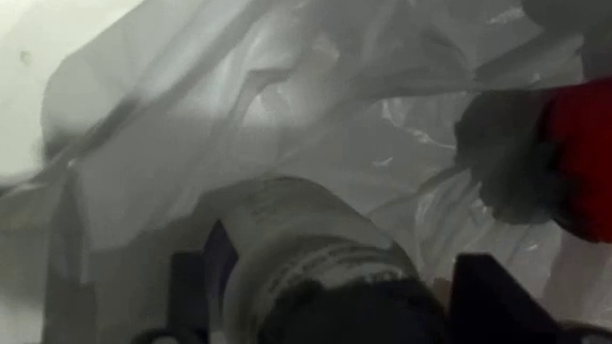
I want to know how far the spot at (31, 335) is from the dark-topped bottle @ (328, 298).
about 0.06 metres
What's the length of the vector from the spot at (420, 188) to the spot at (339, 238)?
about 0.08 metres
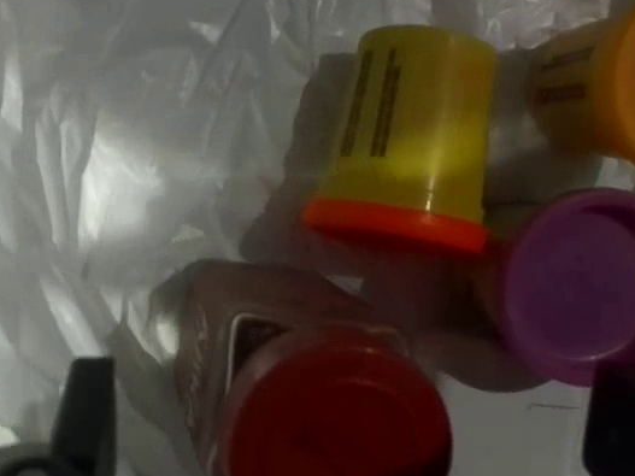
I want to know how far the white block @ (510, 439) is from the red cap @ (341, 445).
about 0.14 metres
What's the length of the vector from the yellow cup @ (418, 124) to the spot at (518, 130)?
about 0.06 metres
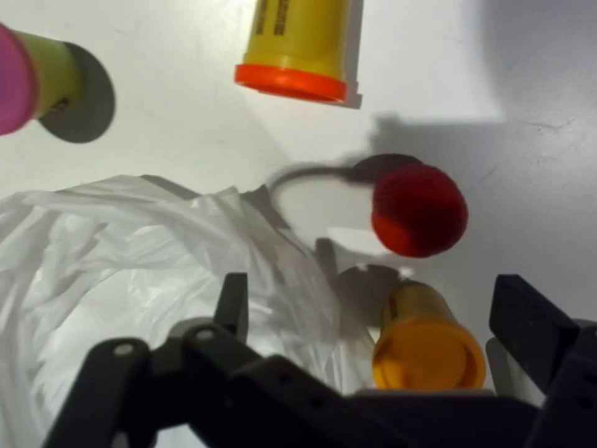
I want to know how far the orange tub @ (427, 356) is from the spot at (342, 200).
about 0.09 metres
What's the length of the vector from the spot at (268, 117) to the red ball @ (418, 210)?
about 0.09 metres
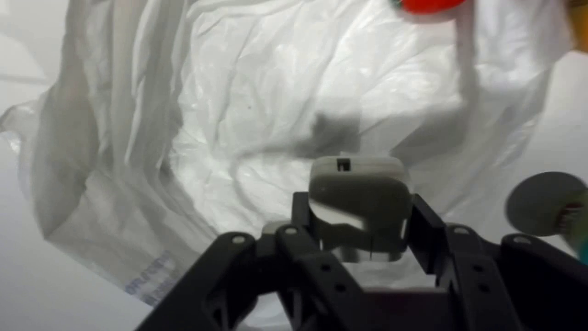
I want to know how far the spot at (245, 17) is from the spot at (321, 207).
about 0.15 metres
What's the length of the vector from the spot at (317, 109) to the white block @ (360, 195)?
about 0.12 metres
